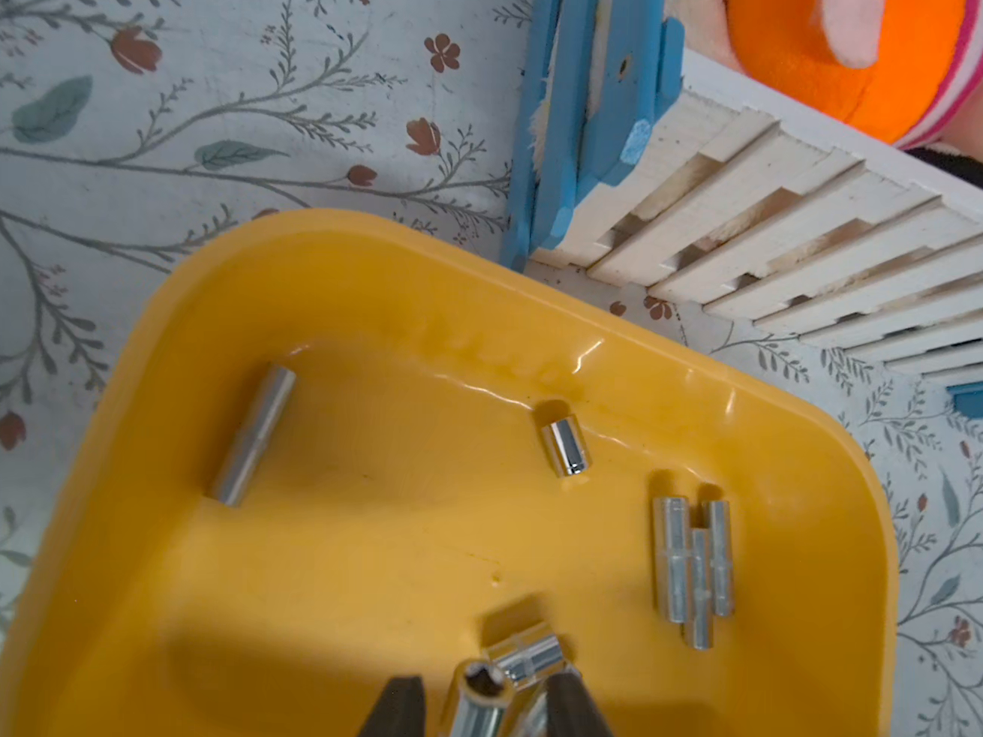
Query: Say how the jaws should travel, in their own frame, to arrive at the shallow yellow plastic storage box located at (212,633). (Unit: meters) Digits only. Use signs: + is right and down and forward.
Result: -0.088, 0.040, 0.049
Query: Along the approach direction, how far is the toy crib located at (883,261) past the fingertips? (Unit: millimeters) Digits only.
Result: 120
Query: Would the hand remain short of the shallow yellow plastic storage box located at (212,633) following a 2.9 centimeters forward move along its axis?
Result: yes
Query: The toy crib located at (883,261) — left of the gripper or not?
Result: no
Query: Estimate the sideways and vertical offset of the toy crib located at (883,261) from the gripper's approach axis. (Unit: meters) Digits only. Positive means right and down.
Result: 0.138, -0.053
